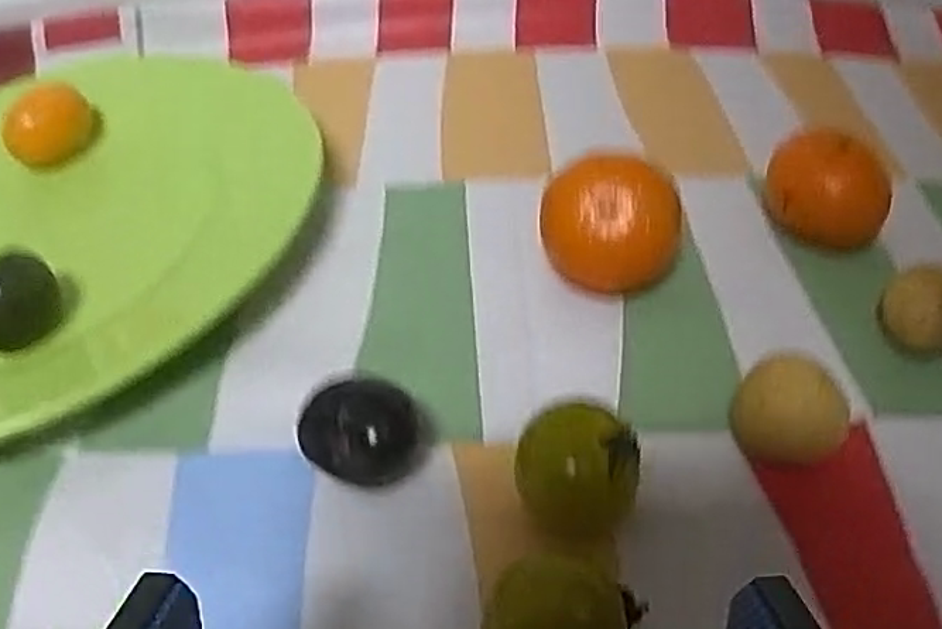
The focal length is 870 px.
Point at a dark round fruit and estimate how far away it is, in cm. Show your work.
Location: (359, 430)
Opposite edges: (302, 415), (422, 446)
Apparent size = sqrt((422 - 302)^2 + (446 - 415)^2) = 124 px
Physical size: about 2.8 cm
Depth = focal length * physical size / apparent size = 870 * 2.8 / 124 = 19.6 cm
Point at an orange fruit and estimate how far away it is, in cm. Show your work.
Location: (610, 214)
Opposite edges: (540, 223), (681, 223)
Apparent size = 681 - 540 = 141 px
Physical size: about 3.9 cm
Depth = focal length * physical size / apparent size = 870 * 3.9 / 141 = 24.1 cm
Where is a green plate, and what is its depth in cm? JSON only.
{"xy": [194, 188], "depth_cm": 28.6}
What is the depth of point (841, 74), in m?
0.351
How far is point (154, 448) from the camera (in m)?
0.211
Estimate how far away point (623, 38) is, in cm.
37.2
